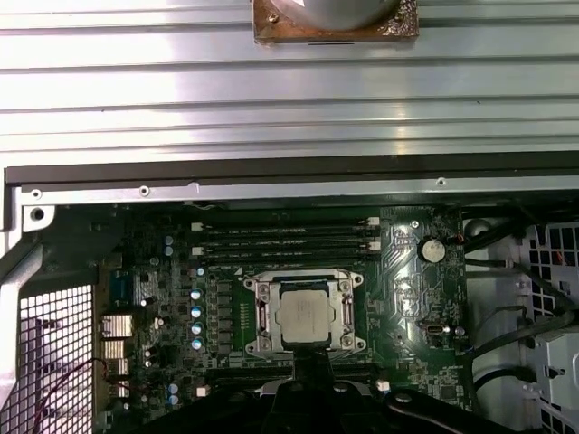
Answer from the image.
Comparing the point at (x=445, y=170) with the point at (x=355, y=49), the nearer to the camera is the point at (x=445, y=170).
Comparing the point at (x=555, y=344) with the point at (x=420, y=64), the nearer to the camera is the point at (x=555, y=344).
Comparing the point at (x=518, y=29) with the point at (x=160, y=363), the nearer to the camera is the point at (x=160, y=363).
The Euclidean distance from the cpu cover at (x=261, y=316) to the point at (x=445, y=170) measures 0.197 metres.
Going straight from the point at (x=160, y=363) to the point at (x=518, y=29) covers 0.458 metres.
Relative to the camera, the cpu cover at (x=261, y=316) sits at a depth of 0.303 metres.
